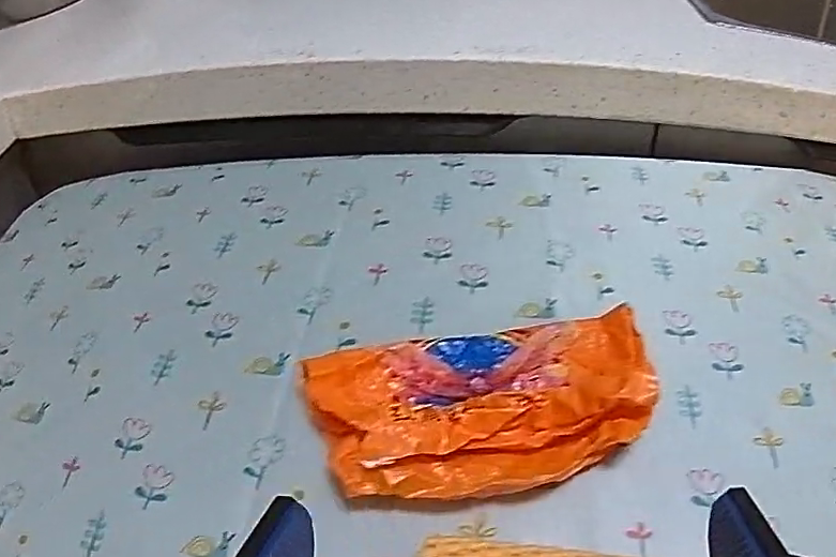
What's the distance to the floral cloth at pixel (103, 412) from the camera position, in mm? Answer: 277 mm, roughly.
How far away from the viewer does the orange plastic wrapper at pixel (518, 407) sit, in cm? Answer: I'd say 26.9 cm.
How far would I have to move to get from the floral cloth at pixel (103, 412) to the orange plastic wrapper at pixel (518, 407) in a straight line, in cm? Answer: It comes to 20.2 cm.
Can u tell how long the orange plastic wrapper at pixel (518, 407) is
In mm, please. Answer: About 138 mm.
